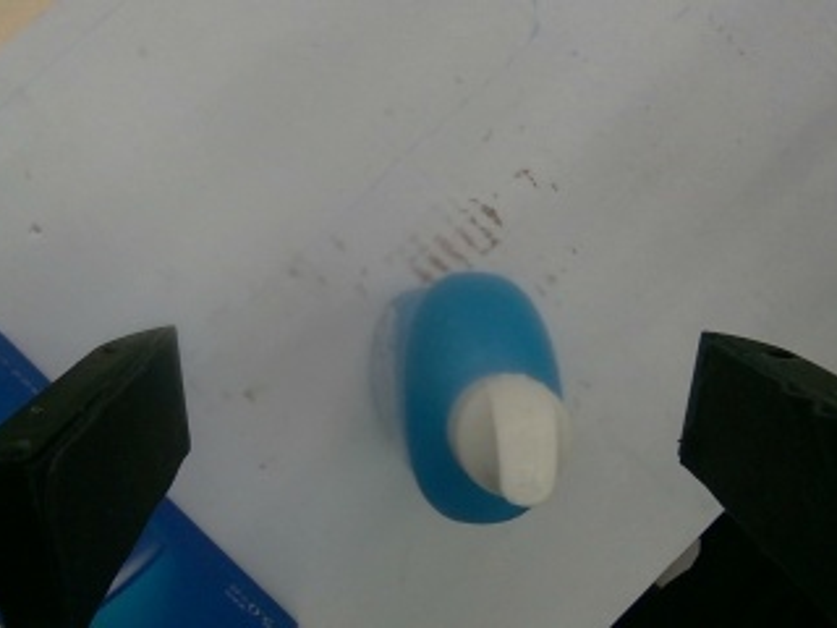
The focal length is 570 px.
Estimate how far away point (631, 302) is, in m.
0.354
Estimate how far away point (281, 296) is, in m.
0.336
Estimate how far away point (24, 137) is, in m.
0.327
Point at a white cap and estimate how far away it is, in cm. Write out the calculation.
Pixel: (511, 419)
Endpoints: (457, 408), (560, 460)
Apparent size = √((560 − 457)² + (460 − 408)²) = 115 px
True size ≈ 2.9 cm
Depth = focal length × true size / apparent size = 570 × 2.9 / 115 = 14.4 cm
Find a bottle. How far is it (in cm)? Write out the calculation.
Pixel: (469, 372)
Endpoints: (400, 430), (555, 366)
Apparent size = √((555 − 400)² + (430 − 366)²) = 168 px
True size ≈ 5.3 cm
Depth = focal length × true size / apparent size = 570 × 5.3 / 168 = 18.0 cm
